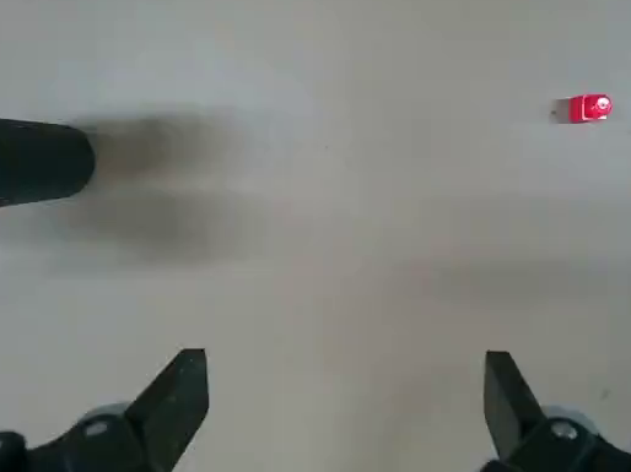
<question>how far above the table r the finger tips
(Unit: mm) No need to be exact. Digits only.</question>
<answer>478</answer>
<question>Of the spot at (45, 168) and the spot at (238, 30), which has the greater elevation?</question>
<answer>spot at (45, 168)</answer>
